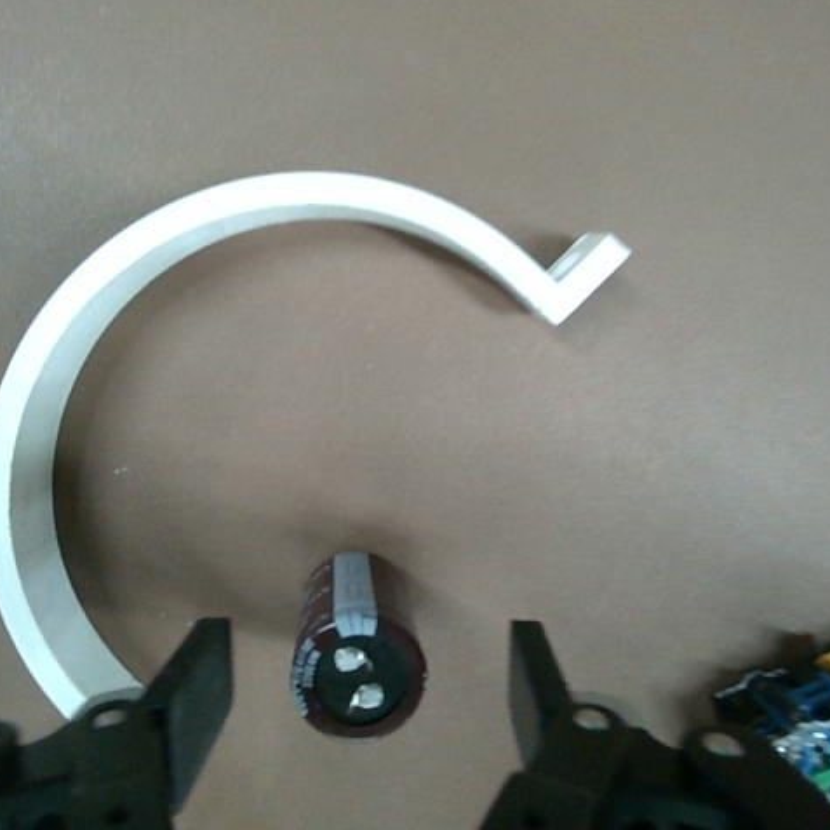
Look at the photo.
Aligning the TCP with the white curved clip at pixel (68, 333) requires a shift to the left.
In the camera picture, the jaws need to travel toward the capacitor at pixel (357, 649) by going up.
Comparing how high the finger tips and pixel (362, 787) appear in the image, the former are higher.
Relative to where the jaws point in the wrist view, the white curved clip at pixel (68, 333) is 8.3 centimeters up.
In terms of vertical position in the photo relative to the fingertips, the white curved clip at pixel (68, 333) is further up.
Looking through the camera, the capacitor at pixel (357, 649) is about 14.0 centimeters away.
